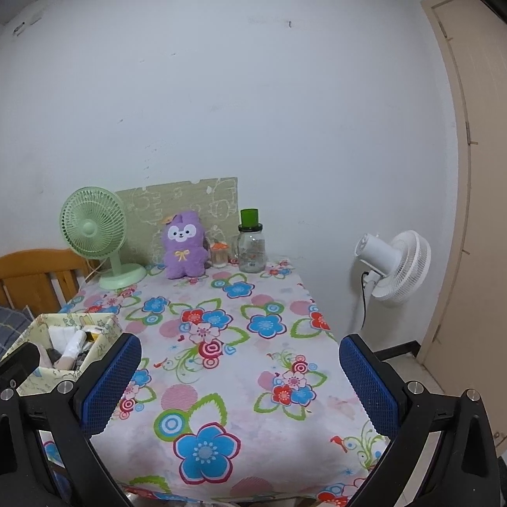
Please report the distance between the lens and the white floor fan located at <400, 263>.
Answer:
671 millimetres
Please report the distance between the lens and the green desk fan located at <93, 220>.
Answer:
554 millimetres
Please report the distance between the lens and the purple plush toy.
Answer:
705 millimetres
